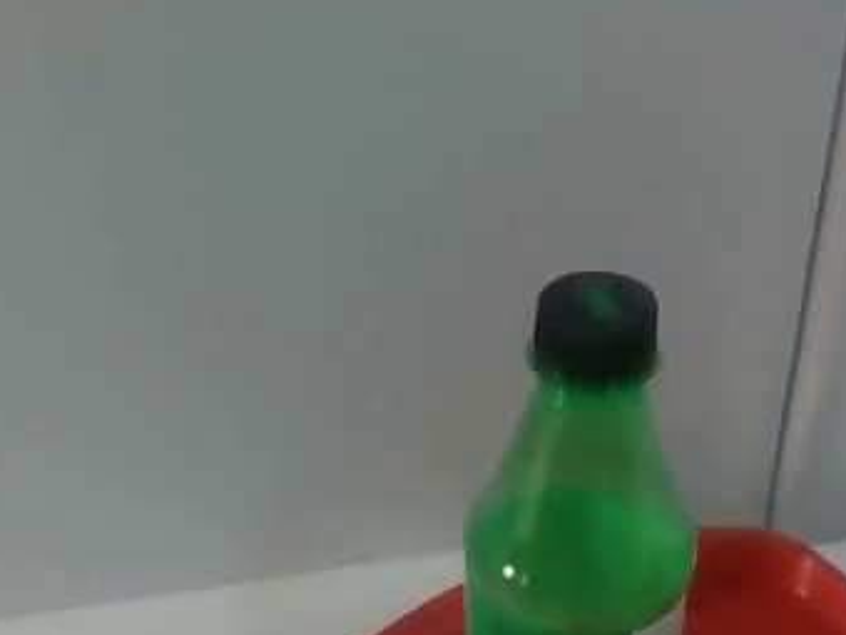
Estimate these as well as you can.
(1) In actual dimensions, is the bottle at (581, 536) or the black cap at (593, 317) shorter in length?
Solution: The black cap.
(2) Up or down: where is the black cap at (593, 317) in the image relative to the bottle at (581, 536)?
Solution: Up.
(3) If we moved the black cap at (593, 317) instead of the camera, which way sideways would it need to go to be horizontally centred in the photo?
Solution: Left.
